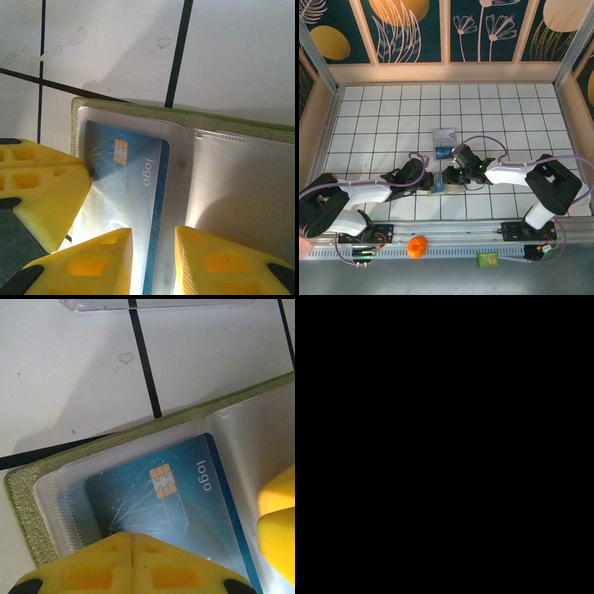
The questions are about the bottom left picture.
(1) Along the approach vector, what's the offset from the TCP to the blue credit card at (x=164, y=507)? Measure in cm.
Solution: About 1.2 cm, forward only.
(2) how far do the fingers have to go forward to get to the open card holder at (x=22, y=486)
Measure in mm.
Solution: Approximately 7 mm.
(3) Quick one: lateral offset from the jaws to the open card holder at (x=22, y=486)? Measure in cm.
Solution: It's 3.4 cm to the left.
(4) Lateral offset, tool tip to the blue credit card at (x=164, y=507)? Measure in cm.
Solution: Estimate: 1.2 cm to the right.
